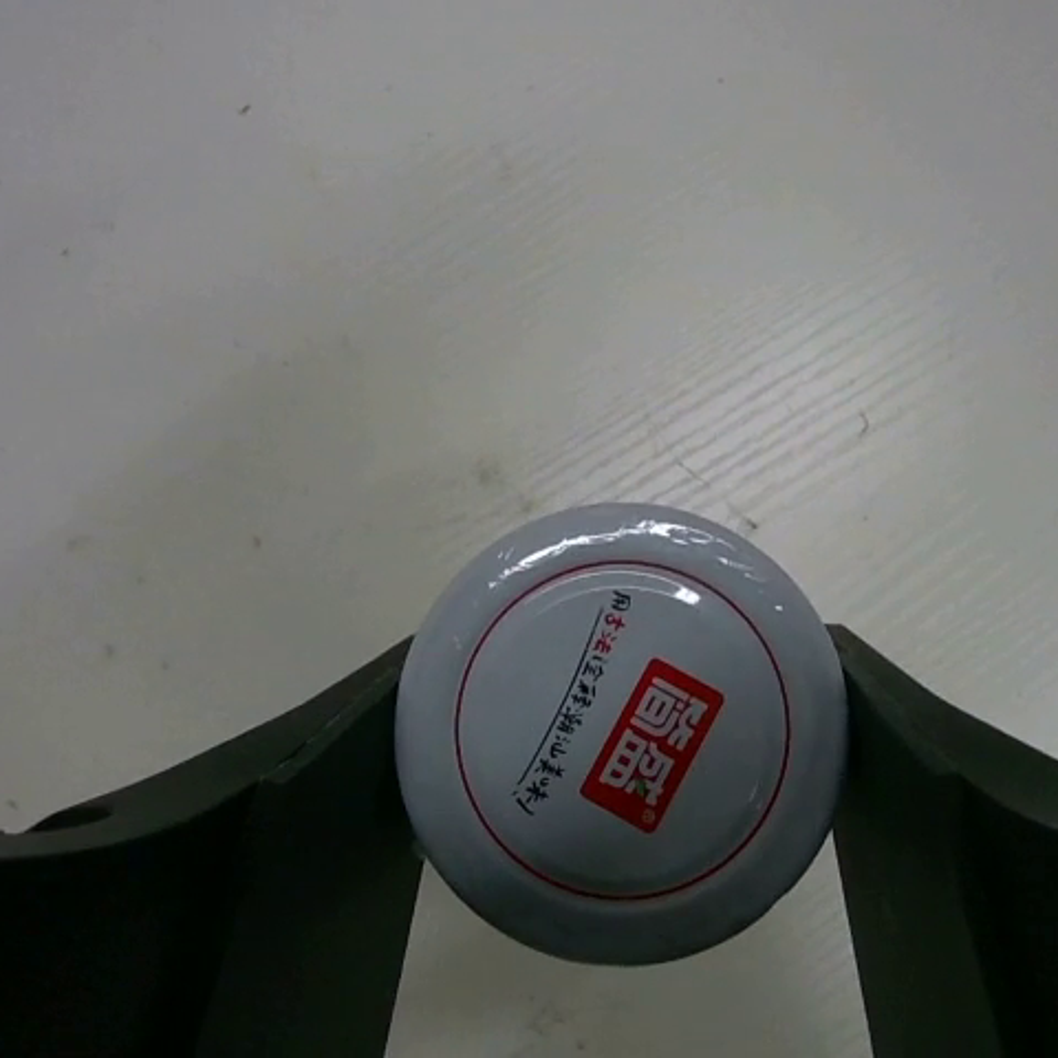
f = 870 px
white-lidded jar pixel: (618, 730)
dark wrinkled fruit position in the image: Can't see any dark wrinkled fruit.
